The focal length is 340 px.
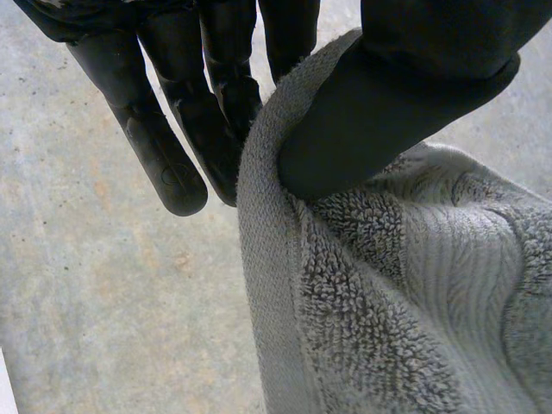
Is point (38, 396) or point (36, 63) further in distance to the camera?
point (36, 63)

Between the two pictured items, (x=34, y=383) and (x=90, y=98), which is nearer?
(x=34, y=383)

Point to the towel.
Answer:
(388, 294)

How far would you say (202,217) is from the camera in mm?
682

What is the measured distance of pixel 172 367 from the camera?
0.613 m

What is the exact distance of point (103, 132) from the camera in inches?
26.38

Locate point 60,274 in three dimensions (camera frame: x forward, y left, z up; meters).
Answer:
(0.602, 0.387, -0.116)

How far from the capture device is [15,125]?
63.5 centimetres

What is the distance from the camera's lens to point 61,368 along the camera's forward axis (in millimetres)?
573

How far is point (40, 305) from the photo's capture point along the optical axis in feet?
1.919

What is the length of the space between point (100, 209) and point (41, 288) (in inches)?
6.62

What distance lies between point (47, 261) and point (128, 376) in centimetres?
25.2

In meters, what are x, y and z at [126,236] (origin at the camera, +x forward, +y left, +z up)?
(0.641, 0.286, -0.051)

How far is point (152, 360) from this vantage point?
23.94 inches

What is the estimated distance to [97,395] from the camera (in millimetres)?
577

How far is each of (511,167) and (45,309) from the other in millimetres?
1117

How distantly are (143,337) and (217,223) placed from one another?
0.820 ft
